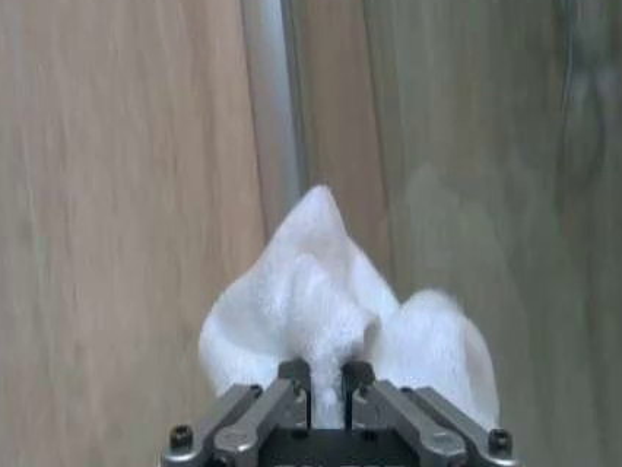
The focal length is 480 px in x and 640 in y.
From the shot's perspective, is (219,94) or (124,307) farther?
(219,94)

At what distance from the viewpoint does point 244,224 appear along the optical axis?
0.437 m

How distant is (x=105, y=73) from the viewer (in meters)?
0.295

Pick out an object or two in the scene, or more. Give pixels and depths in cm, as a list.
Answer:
- towel [330, 314]: 21.0 cm

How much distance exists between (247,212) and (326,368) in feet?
0.848

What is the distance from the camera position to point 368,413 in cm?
17.5

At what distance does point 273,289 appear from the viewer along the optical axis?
0.223 m

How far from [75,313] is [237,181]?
0.190 meters

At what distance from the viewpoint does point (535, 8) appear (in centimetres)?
48.0

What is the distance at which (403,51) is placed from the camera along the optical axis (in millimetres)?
496

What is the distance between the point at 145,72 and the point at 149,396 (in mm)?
166

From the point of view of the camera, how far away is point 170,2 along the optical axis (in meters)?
0.357

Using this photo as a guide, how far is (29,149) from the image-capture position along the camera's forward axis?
24.5 centimetres

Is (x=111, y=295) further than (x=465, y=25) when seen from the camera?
No

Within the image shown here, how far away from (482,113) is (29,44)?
16.31 inches

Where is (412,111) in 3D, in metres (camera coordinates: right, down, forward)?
(0.106, -0.096, 0.499)

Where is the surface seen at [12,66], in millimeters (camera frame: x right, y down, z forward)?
(-153, -64, 238)

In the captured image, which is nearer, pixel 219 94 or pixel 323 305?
pixel 323 305
